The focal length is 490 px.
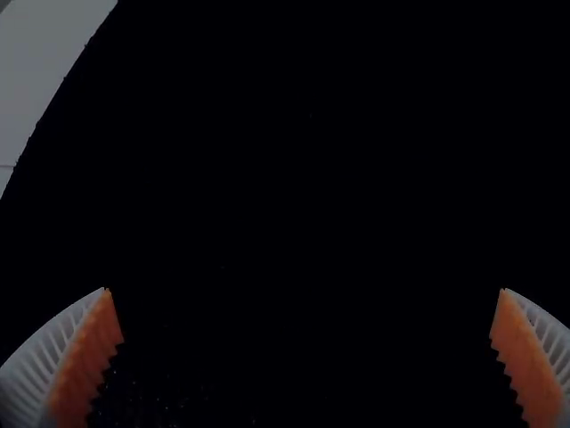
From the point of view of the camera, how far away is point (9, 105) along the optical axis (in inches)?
12.01

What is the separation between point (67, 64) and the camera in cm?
32.1

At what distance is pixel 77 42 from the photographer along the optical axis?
336 mm

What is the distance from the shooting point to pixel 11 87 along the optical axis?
0.316 m

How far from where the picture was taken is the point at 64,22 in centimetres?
35.5

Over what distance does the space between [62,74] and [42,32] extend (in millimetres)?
91

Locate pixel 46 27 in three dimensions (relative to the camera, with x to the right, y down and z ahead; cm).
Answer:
(-24.6, -18.2, 35.6)

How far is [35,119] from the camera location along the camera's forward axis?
294mm

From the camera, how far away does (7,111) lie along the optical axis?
11.87 inches

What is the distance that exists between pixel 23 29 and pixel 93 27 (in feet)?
0.337

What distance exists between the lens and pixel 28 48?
0.342 meters

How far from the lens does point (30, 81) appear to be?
0.316 meters

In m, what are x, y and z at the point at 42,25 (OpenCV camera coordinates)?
(-0.255, -0.187, 0.359)

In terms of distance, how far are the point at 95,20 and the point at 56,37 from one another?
0.040 meters

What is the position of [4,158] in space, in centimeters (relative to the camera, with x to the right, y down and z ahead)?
(-21.6, -4.5, 27.8)
